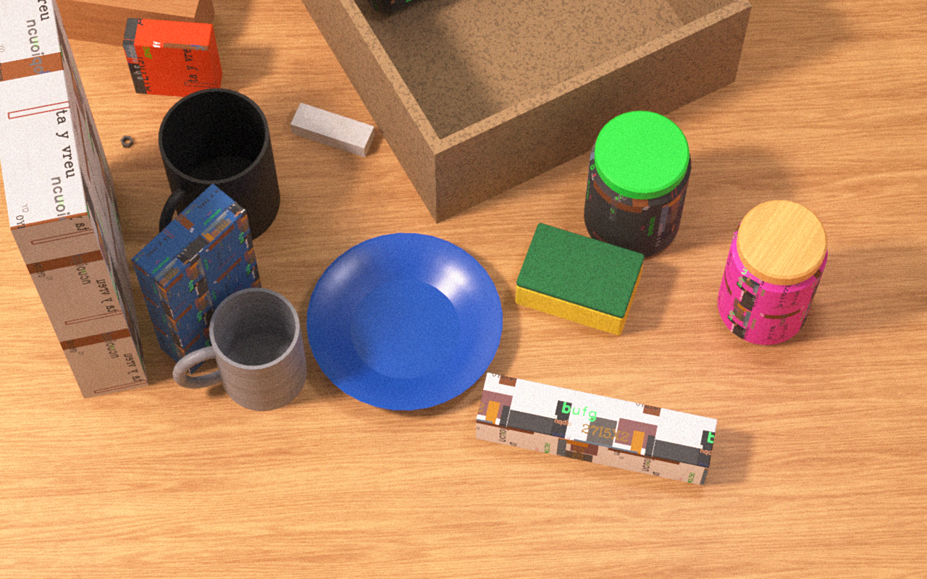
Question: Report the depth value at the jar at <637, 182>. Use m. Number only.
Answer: 1.6

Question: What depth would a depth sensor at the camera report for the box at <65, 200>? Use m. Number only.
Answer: 1.4

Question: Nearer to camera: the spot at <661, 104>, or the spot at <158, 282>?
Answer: spot at <158, 282>

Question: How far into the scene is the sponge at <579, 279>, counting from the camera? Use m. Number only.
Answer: 1.7

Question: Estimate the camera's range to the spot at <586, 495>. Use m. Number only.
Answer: 1.6

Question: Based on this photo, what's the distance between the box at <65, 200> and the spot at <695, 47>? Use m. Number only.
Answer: 0.6

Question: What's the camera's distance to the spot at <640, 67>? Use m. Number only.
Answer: 1.7

